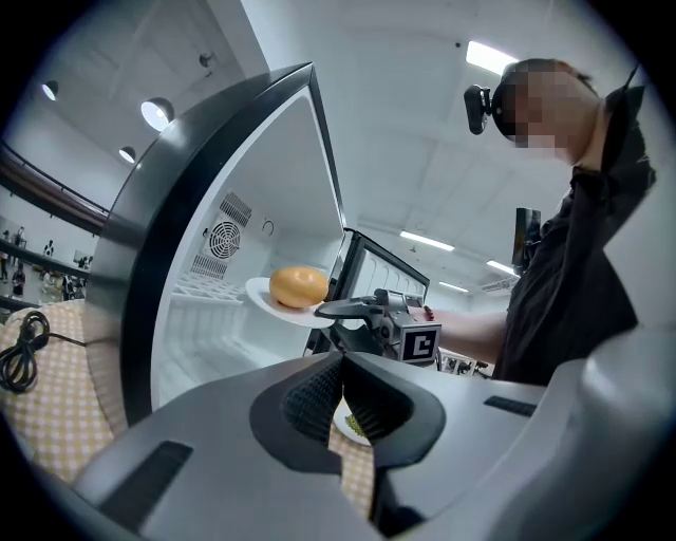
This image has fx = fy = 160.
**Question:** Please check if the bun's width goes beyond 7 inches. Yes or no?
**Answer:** No.

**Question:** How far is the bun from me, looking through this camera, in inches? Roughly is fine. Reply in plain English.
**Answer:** Approximately 9 inches.

